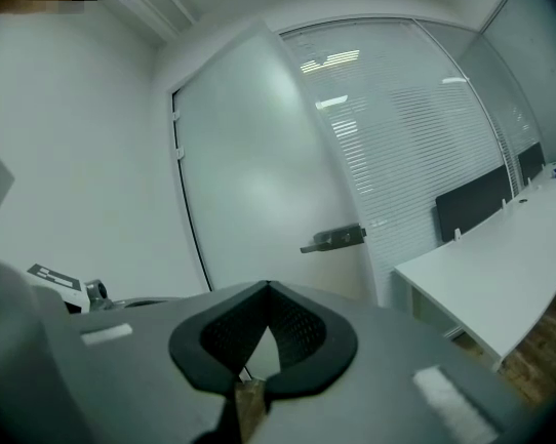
quick q: the point at (247, 241) under 600 mm from the cam? Yes or no? no
How far back from the lens is the point at (222, 184)? (Unit: millimetres) Digits only. 809
What depth would a depth sensor at the camera report for the point at (380, 81)? (Unit: millimetres) Digits only. 572
